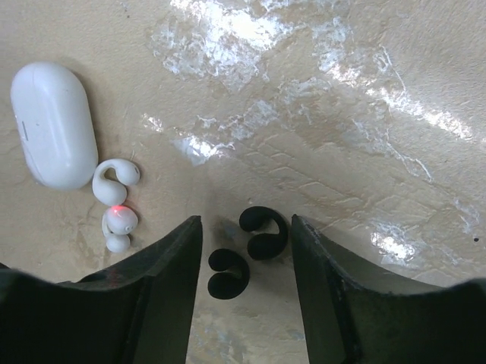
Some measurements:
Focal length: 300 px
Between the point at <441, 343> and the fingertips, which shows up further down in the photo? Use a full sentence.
The point at <441, 343> is further down in the photo.
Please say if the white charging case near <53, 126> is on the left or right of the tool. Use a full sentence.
For alignment with the white charging case near <53, 126>, the direction of travel is left.
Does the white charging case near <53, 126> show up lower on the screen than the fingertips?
No.
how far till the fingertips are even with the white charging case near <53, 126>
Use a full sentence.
In the gripper's forward direction, the gap from the tips to the white charging case near <53, 126> measures 1.4 in.
